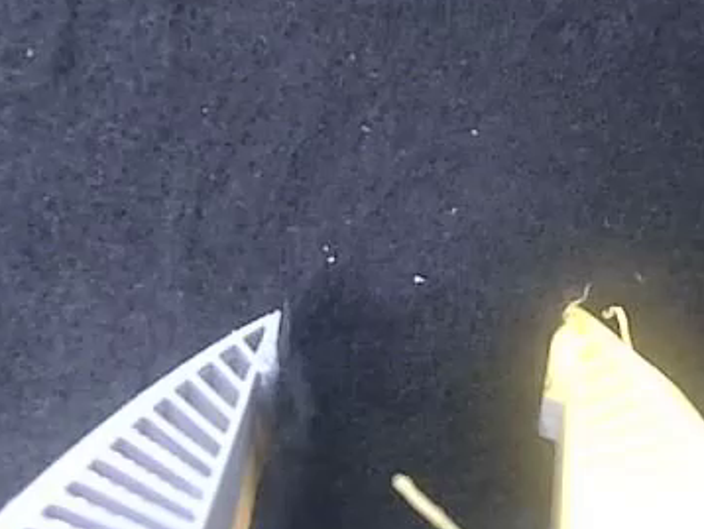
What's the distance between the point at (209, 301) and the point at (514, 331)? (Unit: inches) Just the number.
1.8
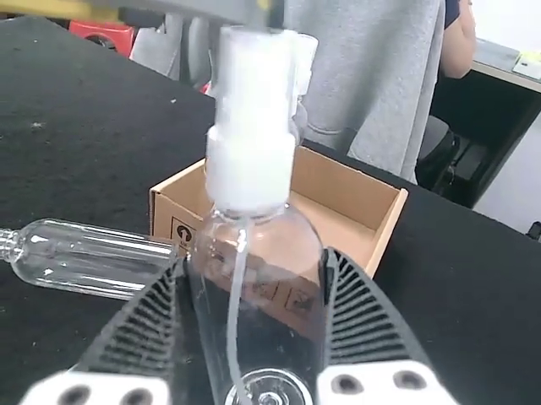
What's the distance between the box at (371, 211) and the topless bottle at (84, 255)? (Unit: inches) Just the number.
10.1
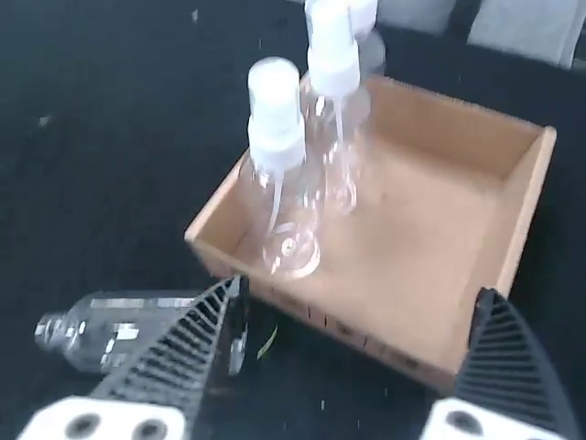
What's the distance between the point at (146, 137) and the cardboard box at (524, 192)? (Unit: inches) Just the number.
9.9
